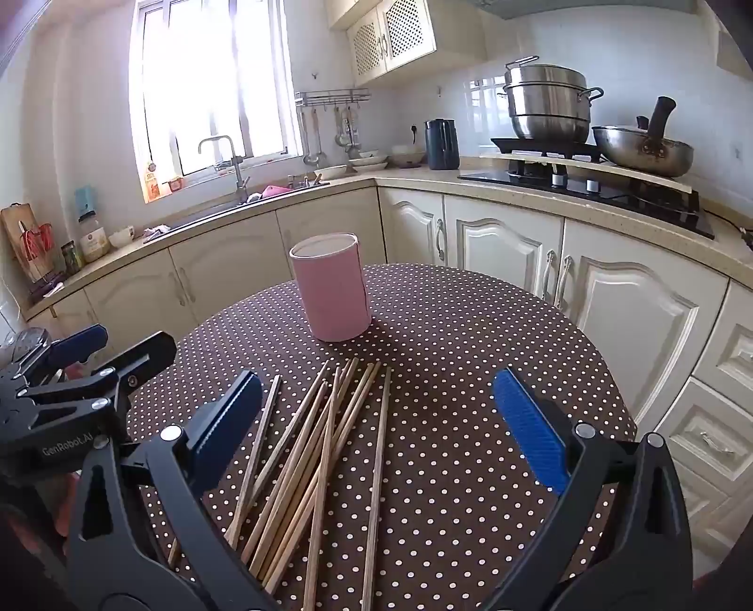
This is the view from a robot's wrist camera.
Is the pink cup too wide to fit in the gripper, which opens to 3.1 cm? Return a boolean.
True
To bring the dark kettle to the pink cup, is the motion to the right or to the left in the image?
Left.
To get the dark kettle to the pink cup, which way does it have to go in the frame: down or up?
Down.
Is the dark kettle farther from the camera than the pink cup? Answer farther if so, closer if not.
Farther.
